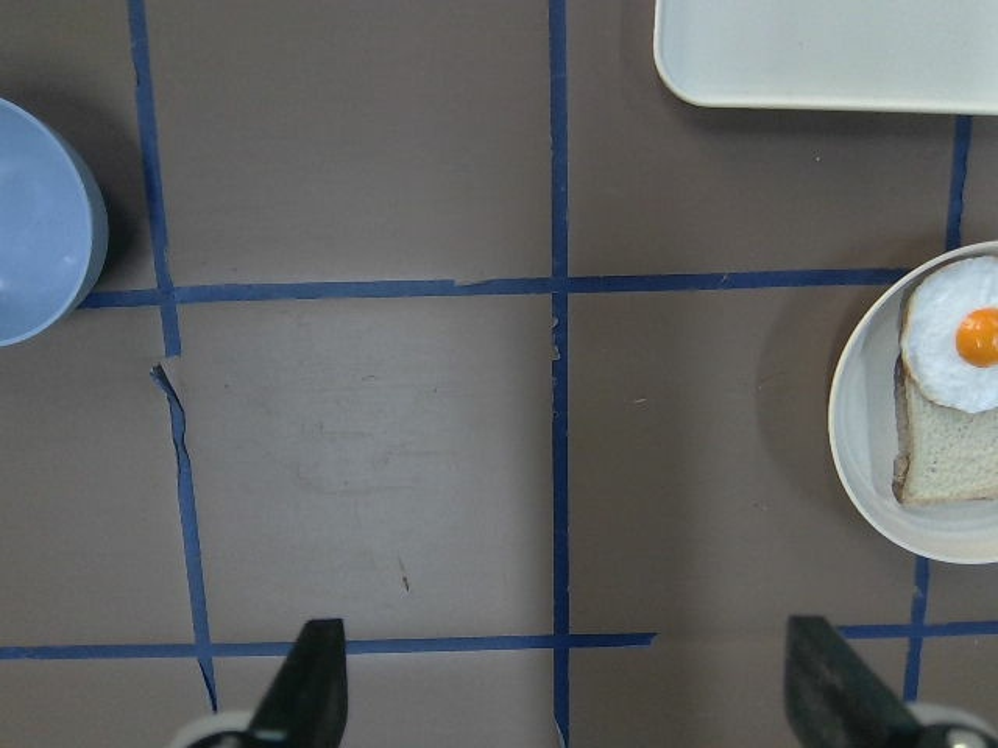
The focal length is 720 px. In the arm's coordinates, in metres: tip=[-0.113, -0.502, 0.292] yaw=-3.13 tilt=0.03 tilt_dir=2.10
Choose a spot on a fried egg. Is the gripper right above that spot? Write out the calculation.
Fried egg: pixel (951, 320)
Going straight down, the gripper lands at: (519, 403)
Gap right in the picture ≈ 0.255 m
Gap up in the picture ≈ 0.049 m
Picture right, in the arm's axes = (cos(yaw), sin(yaw)) = (cos(-3.13), sin(-3.13)) = (-1.000, -0.012)
Picture up, in the arm's axes = (-sin(yaw), cos(yaw)) = (0.012, -1.000)
Move = gap right * picture right + gap up * picture up = 0.255 * (-1.000, -0.012) + 0.049 * (0.012, -1.000) = (-0.254, -0.052) m
New position = tip + move = (-0.113, -0.502) + (-0.254, -0.052) = (-0.367, -0.554) m
Length of the move = sqrt((-0.254)^2 + (-0.052)^2) = 0.259 m
Lined up (within 0.02 m)? 0.259 >= 0.02, so no
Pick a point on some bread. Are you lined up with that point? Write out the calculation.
Bread: pixel (947, 460)
Going straight down, the gripper lands at: (519, 403)
Gap right in the picture ≈ 0.266 m
Gap up in the picture ≈ -0.039 m
Picture right, in the arm's axes = (cos(yaw), sin(yaw)) = (cos(-3.13), sin(-3.13)) = (-1.000, -0.012)
Picture up, in the arm's axes = (-sin(yaw), cos(yaw)) = (0.012, -1.000)
Move = gap right * picture right + gap up * picture up = 0.266 * (-1.000, -0.012) + (-0.039) * (0.012, -1.000) = (-0.266, 0.036) m
New position = tip + move = (-0.113, -0.502) + (-0.266, 0.036) = (-0.379, -0.466) m
Length of the move = sqrt((-0.266)^2 + 0.036^2) = 0.268 m
Lined up (within 0.02 m)? 0.268 >= 0.02, so no
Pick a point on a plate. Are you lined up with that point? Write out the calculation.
Plate: pixel (958, 533)
Going straight down, the gripper lands at: (519, 403)
Gap right in the picture ≈ 0.282 m
Gap up in the picture ≈ -0.090 m
Picture right, in the arm's axes = (cos(yaw), sin(yaw)) = (cos(-3.13), sin(-3.13)) = (-1.000, -0.012)
Picture up, in the arm's axes = (-sin(yaw), cos(yaw)) = (0.012, -1.000)
Move = gap right * picture right + gap up * picture up = 0.282 * (-1.000, -0.012) + (-0.090) * (0.012, -1.000) = (-0.283, 0.087) m
New position = tip + move = (-0.113, -0.502) + (-0.283, 0.087) = (-0.396, -0.415) m
Length of the move = sqrt((-0.283)^2 + 0.087^2) = 0.296 m
Lined up (within 0.02 m)? 0.296 >= 0.02, so no
